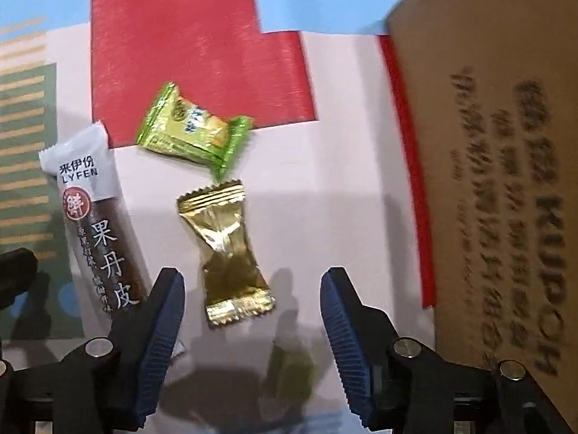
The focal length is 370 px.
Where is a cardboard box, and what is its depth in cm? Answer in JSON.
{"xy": [560, 55], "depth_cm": 7.8}
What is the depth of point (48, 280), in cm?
14.9
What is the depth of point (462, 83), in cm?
13.0
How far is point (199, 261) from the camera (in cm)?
15.9
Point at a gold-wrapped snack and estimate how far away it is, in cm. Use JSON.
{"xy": [234, 285], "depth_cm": 15.4}
